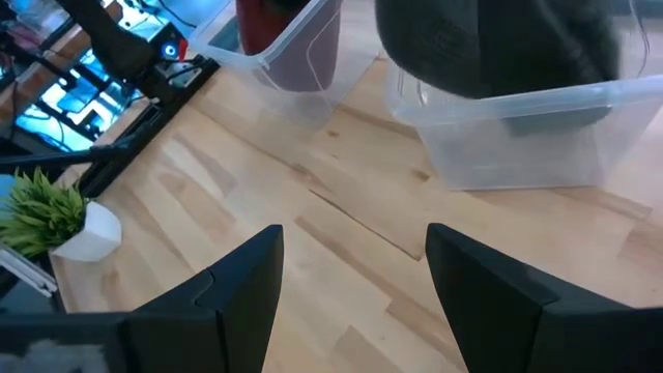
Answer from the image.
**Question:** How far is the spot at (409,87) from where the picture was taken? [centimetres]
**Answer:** Around 25.7 cm.

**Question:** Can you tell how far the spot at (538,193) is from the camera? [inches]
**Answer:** 12.4 in.

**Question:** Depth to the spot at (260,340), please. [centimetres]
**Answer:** I'd estimate 8.0 cm.

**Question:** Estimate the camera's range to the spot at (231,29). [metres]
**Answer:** Depth: 0.493 m.

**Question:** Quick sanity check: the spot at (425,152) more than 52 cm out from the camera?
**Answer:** no

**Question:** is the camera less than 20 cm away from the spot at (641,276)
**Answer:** no

